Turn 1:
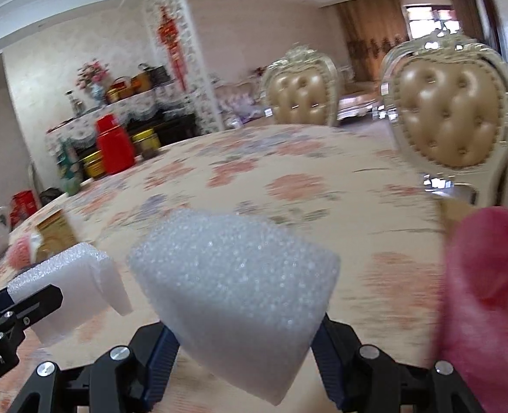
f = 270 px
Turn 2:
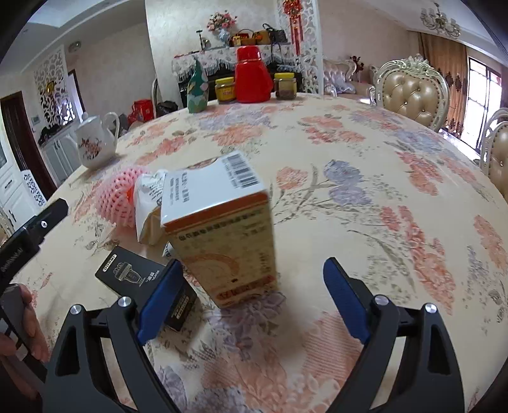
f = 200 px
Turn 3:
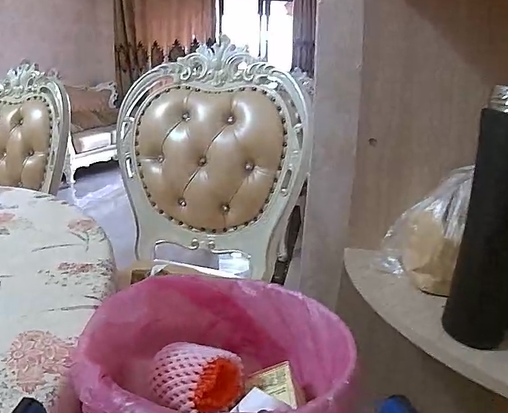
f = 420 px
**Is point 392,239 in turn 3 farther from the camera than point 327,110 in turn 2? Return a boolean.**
False

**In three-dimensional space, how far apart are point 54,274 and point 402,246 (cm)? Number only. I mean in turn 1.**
30

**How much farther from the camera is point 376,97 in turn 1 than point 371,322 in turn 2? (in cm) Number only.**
444

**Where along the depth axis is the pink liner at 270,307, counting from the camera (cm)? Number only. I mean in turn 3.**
43

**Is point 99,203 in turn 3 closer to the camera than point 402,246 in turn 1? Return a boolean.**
False

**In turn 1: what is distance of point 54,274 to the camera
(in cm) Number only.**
15

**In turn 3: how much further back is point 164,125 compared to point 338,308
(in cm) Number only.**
57

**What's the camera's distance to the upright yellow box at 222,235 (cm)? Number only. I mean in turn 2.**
9

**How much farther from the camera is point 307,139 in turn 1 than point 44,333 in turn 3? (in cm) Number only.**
33

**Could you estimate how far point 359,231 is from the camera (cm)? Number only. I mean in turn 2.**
18

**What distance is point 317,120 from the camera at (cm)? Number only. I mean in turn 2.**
46

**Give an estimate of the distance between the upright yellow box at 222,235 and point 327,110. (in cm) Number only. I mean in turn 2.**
61

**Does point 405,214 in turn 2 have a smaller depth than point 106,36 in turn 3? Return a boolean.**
True

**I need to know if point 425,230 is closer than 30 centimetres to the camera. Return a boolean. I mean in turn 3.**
False

